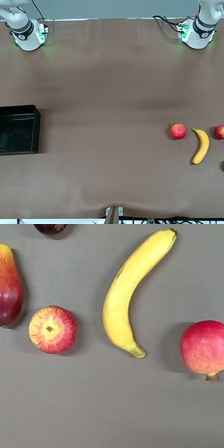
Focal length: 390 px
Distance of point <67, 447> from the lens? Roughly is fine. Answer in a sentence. The camera is 62 centimetres from point <67, 447>.
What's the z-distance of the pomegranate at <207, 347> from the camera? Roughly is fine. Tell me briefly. Approximately 55 centimetres.
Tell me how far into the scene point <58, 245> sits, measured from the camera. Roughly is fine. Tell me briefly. Close to 62 centimetres.
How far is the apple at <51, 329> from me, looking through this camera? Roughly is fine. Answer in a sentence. It's roughly 56 centimetres from the lens.
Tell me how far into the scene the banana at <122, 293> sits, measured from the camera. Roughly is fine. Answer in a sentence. It's 58 centimetres away.
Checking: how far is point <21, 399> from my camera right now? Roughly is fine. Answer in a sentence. It's 62 centimetres away.
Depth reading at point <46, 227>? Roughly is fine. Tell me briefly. 58 centimetres, roughly.
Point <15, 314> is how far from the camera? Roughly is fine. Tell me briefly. Roughly 59 centimetres.
